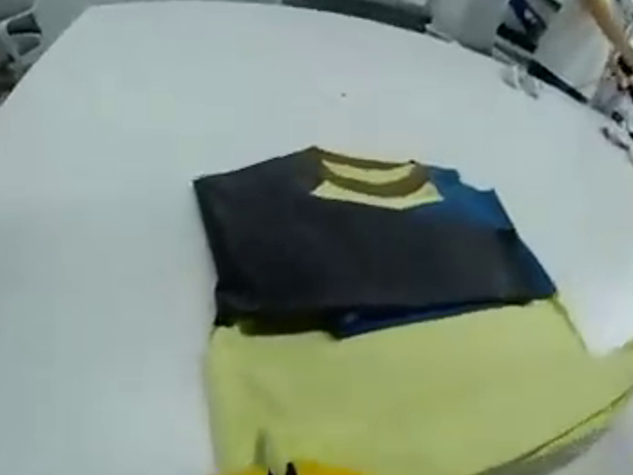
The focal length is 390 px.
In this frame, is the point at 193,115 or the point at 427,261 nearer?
the point at 427,261

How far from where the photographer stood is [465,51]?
1.10 m

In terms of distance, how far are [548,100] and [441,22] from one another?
3.576ft

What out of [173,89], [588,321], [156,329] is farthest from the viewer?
[173,89]

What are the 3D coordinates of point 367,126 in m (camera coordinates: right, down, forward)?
(0.067, -0.145, 0.482)

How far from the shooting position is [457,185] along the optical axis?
427mm

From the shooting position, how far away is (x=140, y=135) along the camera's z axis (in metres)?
0.37

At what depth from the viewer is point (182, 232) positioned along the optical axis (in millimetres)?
287

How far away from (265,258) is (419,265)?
5.15 inches

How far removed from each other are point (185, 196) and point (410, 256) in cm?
19.7

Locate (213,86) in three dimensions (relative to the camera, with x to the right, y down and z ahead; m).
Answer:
(-0.131, -0.206, 0.473)

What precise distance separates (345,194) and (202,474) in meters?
0.27

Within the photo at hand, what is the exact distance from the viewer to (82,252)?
0.25 meters

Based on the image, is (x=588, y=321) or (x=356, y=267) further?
(x=588, y=321)

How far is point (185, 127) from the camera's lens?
0.39m

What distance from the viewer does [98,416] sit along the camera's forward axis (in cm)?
17.7

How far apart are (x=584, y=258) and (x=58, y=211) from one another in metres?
0.60

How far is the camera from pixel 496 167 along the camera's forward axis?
1.678 feet

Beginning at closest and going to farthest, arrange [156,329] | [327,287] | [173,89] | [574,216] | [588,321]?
[156,329] → [327,287] → [588,321] → [173,89] → [574,216]

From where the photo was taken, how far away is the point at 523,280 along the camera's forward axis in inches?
13.63

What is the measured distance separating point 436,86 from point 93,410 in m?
0.75

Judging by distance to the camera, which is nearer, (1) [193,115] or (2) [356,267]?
(2) [356,267]

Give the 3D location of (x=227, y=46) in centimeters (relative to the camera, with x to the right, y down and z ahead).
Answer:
(-14.2, -33.7, 59.7)
